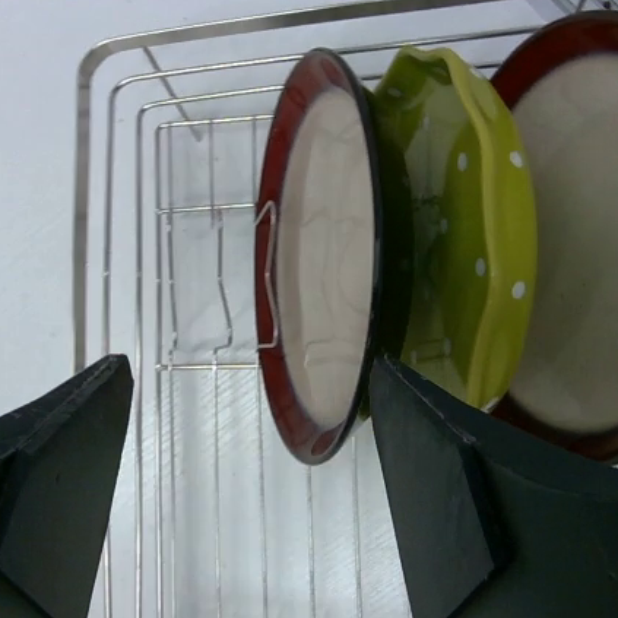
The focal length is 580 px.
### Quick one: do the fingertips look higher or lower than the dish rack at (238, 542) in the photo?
Higher.

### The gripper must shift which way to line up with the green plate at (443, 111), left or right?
Right.

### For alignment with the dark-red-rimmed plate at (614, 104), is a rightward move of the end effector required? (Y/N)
Y.

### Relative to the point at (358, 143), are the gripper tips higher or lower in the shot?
Lower.

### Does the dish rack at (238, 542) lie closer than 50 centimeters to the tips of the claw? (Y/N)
Y.

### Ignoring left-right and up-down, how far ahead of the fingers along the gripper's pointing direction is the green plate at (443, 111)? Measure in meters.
0.144 meters.

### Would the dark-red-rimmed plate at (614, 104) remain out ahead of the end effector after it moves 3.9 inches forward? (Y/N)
Y.

